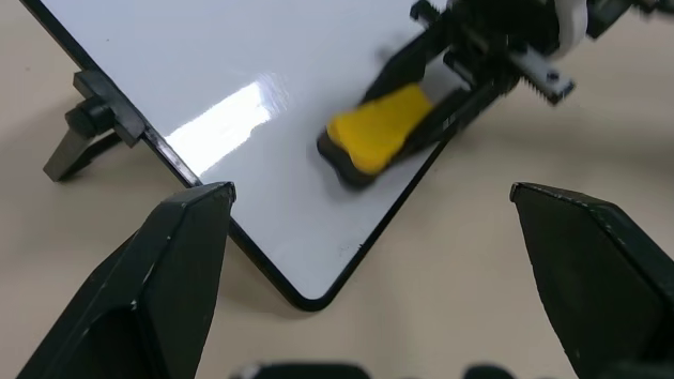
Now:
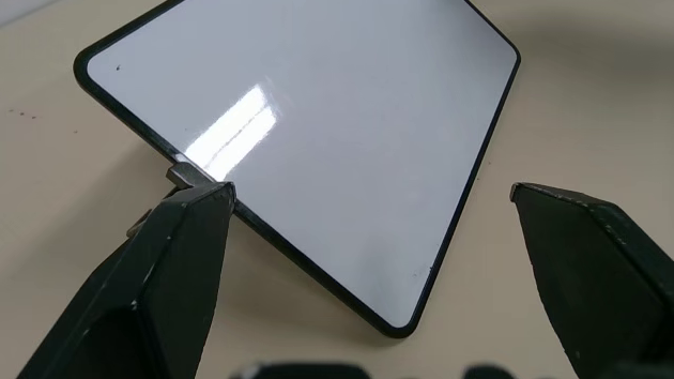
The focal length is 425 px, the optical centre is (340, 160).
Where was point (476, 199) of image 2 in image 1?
[428, 187]
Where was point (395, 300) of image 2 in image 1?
[313, 270]
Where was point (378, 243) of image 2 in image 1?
[306, 207]
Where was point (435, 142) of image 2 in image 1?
hidden
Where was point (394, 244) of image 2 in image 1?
[324, 212]
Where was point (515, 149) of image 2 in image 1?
[480, 145]
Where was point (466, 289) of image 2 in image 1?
[397, 274]
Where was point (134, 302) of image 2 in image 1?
on the gripper
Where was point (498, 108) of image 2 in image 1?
hidden
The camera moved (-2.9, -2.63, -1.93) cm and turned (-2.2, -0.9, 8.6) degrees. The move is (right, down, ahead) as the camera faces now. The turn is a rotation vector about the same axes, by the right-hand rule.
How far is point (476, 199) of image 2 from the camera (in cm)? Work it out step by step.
Same point in image 1: (428, 187)
Lens distortion: small
Corrected for the turn = (428, 187) rotated by (2.2, 0.9, -8.6) degrees = (437, 157)
Parallax in y = 157 - 199 = -42 px
Pixels from centre = 157 - 160 = -3 px
Depth = (focal length * move down - pixels from centre * move ahead) / parallax = (425 * (-2.63) - (-3) * (-1.93)) / (-42) = (-1117.75 - 5.79) / (-42) = -1123.54 / (-42) = 26.8 cm
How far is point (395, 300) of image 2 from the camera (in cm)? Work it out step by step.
Same point in image 1: (313, 270)
Lens distortion: small
Corrected for the turn = (313, 270) rotated by (2.2, 0.9, -8.6) degrees = (335, 255)
Parallax in x = 335 - 395 = -60 px
Pixels from centre = 335 - 340 = -5 px
Depth = (focal length * move right - pixels from centre * move ahead) / parallax = (425 * (-2.9) - (-5) * (-1.93)) / (-60) = (-1232.5 - 9.65) / (-60) = -1242.15 / (-60) = 20.7 cm
